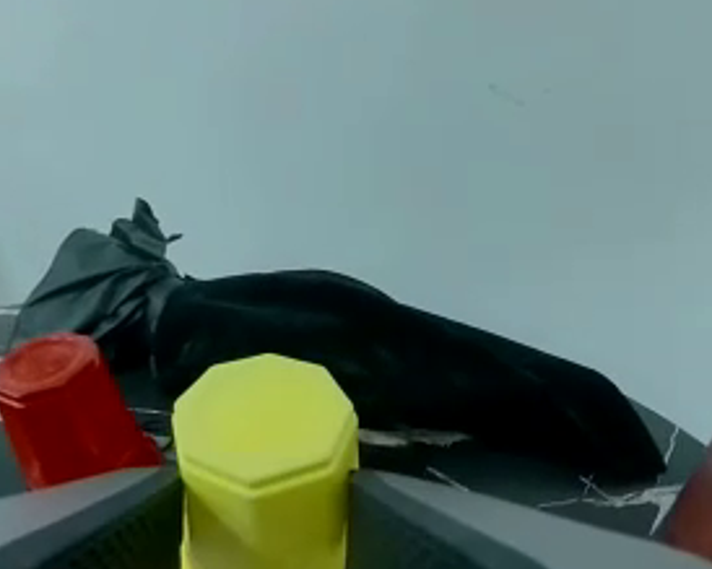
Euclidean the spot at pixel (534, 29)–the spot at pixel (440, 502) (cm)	41.0
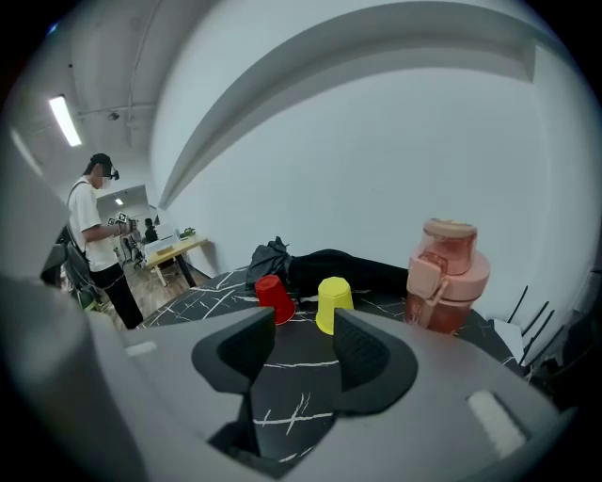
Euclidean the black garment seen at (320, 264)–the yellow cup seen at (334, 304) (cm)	12.8
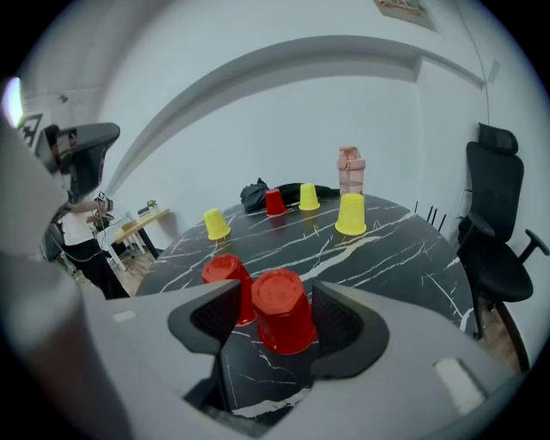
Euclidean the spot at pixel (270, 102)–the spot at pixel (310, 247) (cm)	78.6
